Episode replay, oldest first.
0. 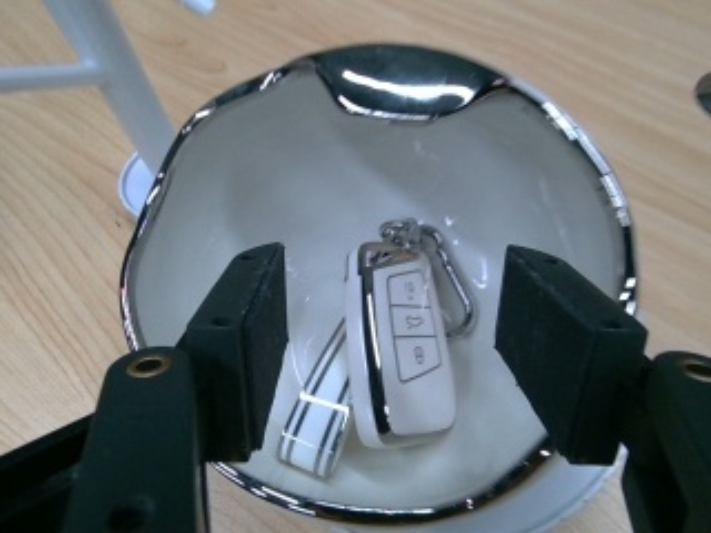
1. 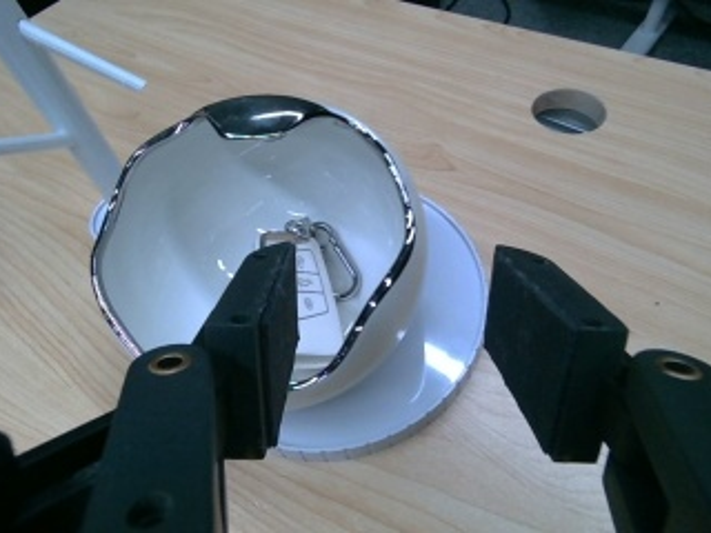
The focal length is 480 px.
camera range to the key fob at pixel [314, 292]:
22 cm.
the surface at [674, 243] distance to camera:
27 cm.
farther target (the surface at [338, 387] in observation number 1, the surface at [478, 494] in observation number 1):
The surface at [478, 494] in observation number 1.
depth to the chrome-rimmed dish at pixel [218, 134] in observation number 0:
14 cm.
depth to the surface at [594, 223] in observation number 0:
12 cm.
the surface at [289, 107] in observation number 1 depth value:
19 cm.
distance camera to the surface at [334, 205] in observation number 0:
18 cm.
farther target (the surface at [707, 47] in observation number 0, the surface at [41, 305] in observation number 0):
The surface at [707, 47] in observation number 0.
